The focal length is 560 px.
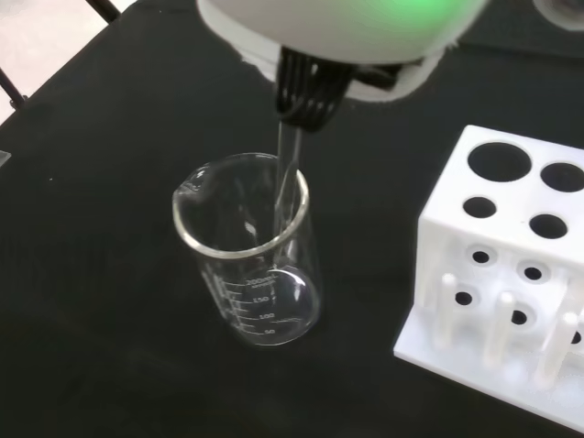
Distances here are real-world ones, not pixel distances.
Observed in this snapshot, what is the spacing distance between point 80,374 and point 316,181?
204 mm

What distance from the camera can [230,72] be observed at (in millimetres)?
519

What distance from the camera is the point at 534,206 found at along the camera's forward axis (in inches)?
10.47

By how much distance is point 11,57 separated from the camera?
2051 millimetres

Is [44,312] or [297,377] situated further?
[44,312]

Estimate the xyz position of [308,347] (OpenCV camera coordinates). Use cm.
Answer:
(1.0, 7.6, 33.0)

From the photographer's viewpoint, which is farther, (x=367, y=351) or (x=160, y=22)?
(x=160, y=22)

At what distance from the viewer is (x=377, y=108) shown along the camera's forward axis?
1.496 ft

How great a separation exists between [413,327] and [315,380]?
2.51 inches

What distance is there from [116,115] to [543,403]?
403 mm

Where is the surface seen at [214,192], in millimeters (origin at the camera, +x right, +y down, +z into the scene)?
(-42, -14, 307)

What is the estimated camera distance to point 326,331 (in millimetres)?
336

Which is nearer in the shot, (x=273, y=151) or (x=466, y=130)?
(x=466, y=130)

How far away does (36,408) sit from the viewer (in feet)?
1.091

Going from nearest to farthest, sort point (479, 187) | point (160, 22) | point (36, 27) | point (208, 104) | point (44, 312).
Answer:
point (479, 187)
point (44, 312)
point (208, 104)
point (160, 22)
point (36, 27)

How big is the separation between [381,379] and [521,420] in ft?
0.238

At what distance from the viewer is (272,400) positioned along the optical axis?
1.028 feet

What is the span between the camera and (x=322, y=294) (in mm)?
334

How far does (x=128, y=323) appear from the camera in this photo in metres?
0.361

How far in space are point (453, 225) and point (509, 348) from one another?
9.2 cm

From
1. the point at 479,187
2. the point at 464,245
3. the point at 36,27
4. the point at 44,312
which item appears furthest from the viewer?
the point at 36,27

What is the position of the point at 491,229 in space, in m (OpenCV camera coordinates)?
(0.093, 0.005, 0.261)

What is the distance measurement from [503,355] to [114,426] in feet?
0.714
